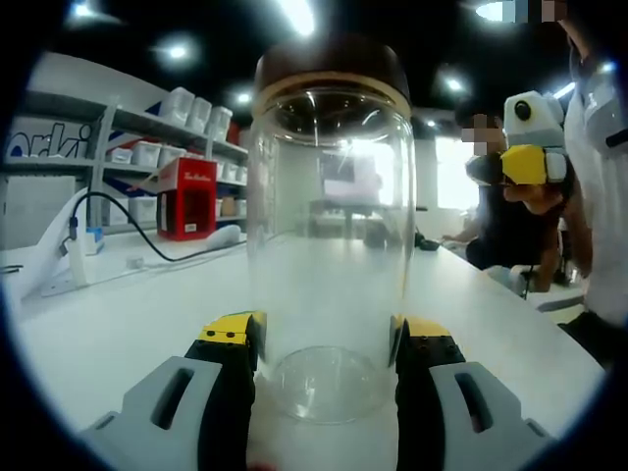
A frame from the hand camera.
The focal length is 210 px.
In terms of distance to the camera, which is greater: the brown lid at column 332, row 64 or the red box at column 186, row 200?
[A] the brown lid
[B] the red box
[B]
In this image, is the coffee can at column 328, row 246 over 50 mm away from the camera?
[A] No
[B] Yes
[B]
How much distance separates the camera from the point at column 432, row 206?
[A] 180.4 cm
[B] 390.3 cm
[B]
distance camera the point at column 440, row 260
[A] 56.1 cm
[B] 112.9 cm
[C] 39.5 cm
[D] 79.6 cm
[C]
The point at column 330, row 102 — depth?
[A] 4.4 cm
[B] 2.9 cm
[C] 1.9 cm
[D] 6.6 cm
[D]
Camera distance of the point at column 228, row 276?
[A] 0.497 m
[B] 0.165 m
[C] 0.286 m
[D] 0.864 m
[C]
